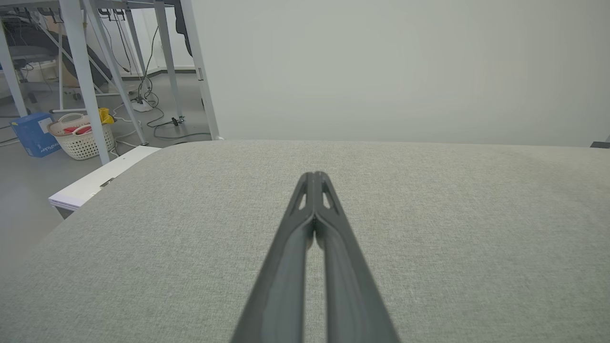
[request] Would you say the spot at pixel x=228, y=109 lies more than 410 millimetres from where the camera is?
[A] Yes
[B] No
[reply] [A]
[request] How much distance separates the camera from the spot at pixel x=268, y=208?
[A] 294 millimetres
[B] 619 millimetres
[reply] [A]
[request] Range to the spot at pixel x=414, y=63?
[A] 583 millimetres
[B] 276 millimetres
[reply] [A]
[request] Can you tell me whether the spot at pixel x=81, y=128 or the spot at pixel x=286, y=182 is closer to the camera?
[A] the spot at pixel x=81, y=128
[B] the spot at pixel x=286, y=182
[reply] [B]
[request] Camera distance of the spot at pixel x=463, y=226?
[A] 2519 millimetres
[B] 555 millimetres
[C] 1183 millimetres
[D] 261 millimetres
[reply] [D]
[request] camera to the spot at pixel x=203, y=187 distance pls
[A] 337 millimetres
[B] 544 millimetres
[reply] [A]
